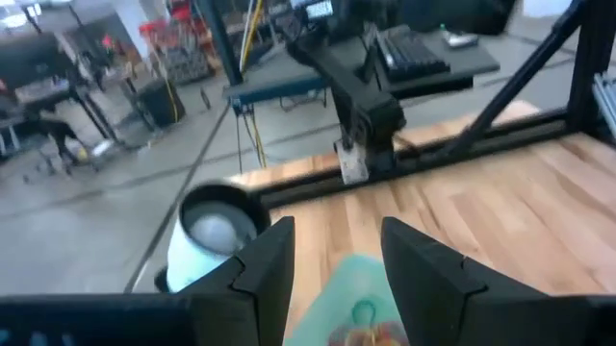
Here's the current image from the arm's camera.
How far would my fingertips travel in a straight line to get to the mint-green bin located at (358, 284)?
[1] 15.8 cm [2] 33.8 cm [3] 72.6 cm
2
